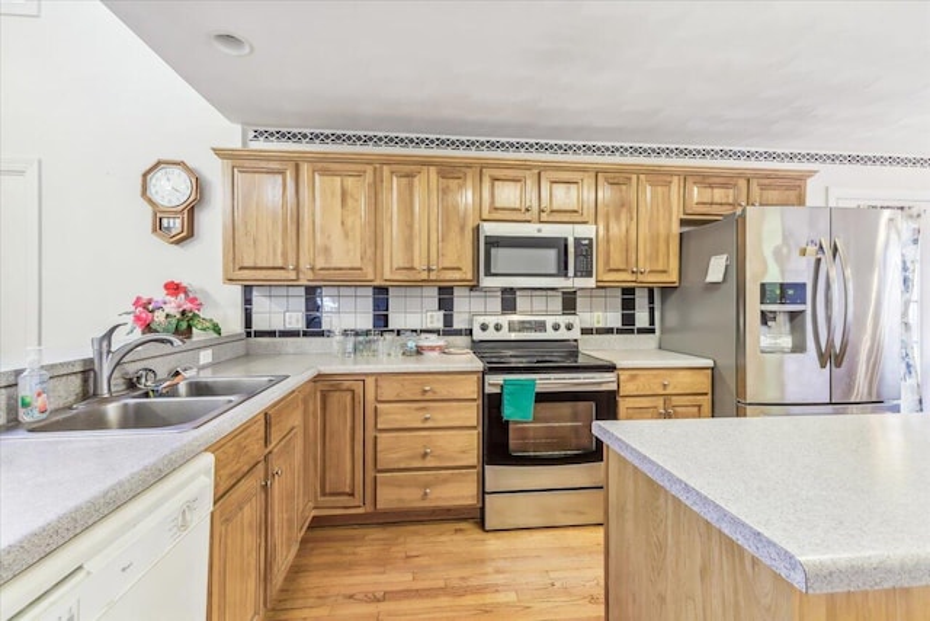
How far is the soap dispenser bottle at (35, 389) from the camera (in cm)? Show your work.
Opposite edges: (32, 347), (33, 422)
True size ~ 20.2 cm
Size in the image = sqrt((33 - 32)**2 + (422 - 347)**2) = 75 px
Focal length ~ 450 px
Depth = focal length * true size / size in the image = 450 * 20.2 / 75 = 121.2 cm
